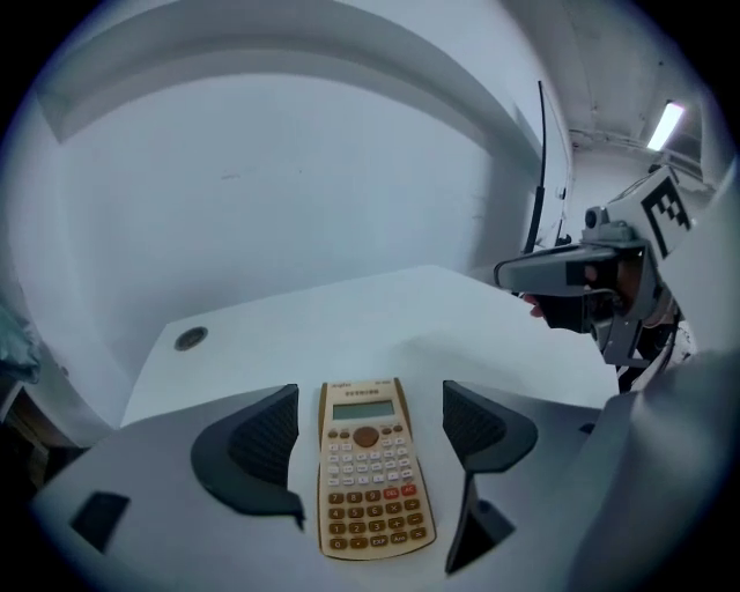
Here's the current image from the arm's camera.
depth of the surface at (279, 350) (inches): 10
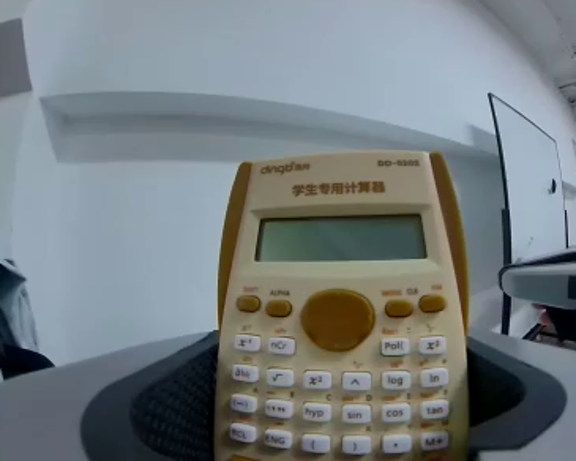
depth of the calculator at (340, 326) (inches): 3
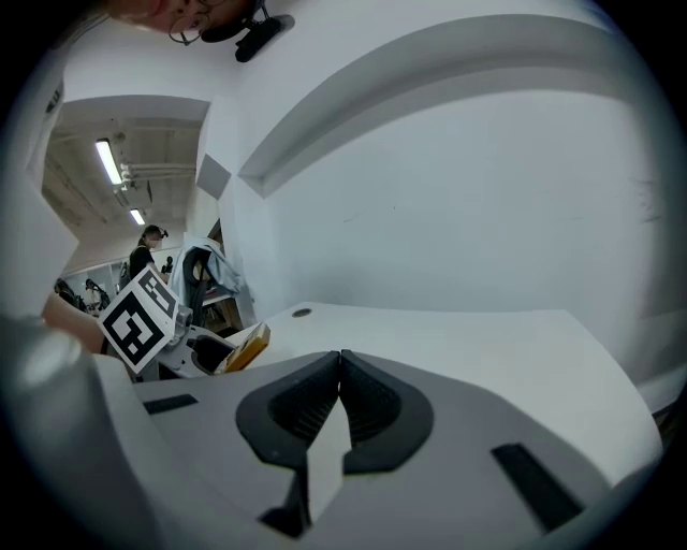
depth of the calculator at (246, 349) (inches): 6
